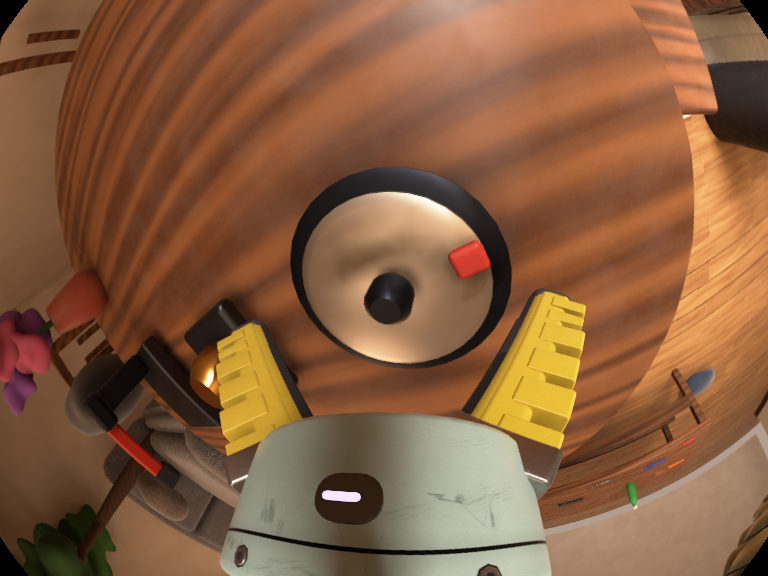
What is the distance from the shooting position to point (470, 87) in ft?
0.392

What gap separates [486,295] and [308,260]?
4.03 inches

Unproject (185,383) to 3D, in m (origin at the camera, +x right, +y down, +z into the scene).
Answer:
(-0.303, 0.146, 0.327)

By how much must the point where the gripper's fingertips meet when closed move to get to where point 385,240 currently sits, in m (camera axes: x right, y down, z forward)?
(-0.005, -0.045, 0.023)

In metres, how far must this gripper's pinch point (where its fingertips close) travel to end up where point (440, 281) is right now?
0.044

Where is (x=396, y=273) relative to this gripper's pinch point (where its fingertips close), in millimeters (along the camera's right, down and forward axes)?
(1, -28, 31)

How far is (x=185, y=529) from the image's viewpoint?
41.96 inches

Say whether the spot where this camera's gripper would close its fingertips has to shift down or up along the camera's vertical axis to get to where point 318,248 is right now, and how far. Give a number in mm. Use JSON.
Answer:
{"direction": "up", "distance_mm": 43}

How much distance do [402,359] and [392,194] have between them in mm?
106

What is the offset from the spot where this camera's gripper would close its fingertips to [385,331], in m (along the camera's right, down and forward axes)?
(-0.004, 0.006, 0.052)

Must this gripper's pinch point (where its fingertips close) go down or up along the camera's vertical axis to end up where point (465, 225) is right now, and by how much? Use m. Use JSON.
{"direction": "up", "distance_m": 0.051}

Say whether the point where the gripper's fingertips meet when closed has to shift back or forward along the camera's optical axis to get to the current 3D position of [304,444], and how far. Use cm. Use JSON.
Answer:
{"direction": "back", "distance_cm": 7.7}

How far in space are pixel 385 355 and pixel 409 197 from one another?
0.338 ft

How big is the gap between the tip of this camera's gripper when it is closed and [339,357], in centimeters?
14.1

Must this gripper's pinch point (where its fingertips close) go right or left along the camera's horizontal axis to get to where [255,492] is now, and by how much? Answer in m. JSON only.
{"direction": "left", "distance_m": 0.027}

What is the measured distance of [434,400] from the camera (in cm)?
24.7

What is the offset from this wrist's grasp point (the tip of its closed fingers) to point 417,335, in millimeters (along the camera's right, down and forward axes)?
(15, 8, 49)

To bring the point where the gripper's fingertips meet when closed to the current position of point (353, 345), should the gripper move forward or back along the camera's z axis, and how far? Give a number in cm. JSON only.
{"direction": "forward", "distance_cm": 6.5}

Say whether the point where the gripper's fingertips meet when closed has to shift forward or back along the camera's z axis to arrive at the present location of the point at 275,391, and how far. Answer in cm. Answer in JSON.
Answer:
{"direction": "back", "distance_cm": 4.2}

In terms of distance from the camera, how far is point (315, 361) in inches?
9.97
